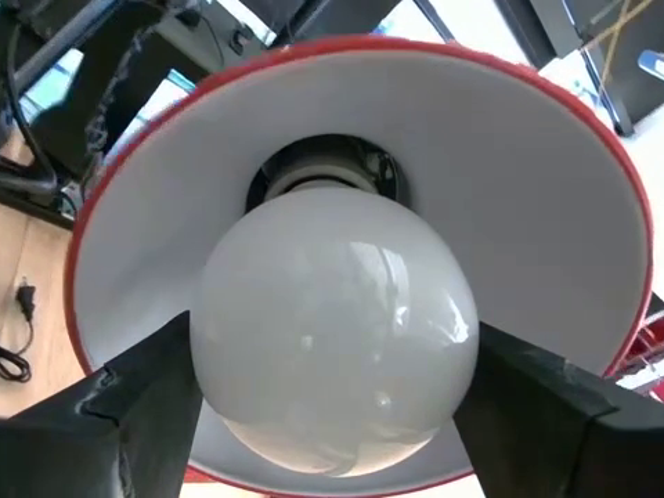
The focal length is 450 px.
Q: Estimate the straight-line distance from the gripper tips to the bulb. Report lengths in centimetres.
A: Something like 3.2 cm.
